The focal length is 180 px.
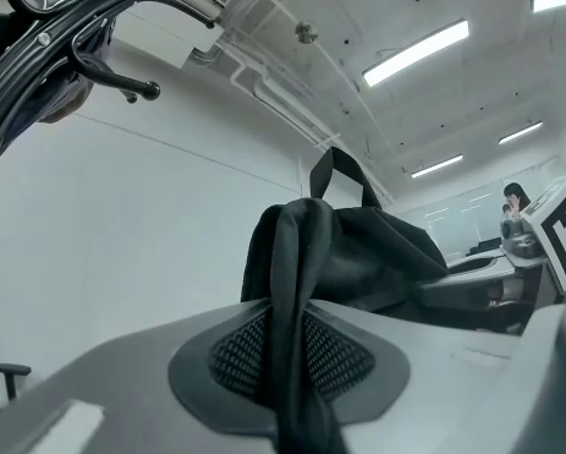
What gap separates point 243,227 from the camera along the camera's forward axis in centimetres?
147.9

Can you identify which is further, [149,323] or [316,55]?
[316,55]

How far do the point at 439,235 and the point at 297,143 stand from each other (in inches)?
157.17

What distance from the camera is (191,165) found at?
122.9 cm

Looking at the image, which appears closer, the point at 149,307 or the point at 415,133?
the point at 149,307

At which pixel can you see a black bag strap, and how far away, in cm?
(297, 268), 10.4 cm

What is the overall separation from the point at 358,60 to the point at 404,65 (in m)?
0.867

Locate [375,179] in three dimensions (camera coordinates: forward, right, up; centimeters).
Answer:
(308.7, 169.7, 85.3)

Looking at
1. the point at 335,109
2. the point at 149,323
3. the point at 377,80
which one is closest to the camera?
the point at 149,323

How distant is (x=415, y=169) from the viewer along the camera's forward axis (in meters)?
3.906

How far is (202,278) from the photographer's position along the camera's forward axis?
44.89 inches

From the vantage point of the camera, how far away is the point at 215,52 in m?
1.121

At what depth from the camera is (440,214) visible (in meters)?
3.645

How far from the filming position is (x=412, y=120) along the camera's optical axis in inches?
107.44

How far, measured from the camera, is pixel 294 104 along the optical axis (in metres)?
1.529

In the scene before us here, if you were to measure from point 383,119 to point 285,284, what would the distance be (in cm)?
373.5

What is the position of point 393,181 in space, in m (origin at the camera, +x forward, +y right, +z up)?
(4.433, 2.956, 1.180)

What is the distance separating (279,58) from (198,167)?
1.420m
